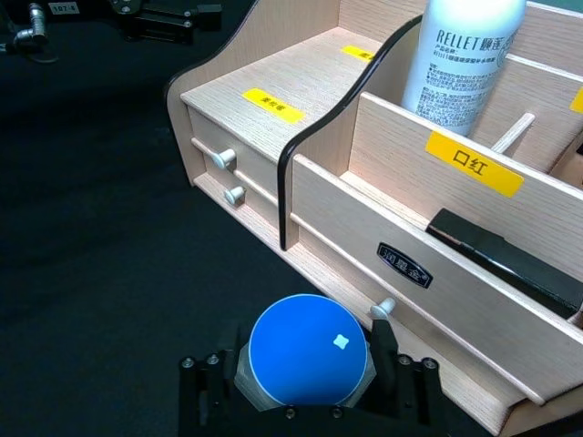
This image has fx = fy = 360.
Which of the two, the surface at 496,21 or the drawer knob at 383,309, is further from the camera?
drawer knob at 383,309

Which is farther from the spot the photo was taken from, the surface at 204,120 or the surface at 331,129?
surface at 204,120

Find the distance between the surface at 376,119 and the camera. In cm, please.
21.1

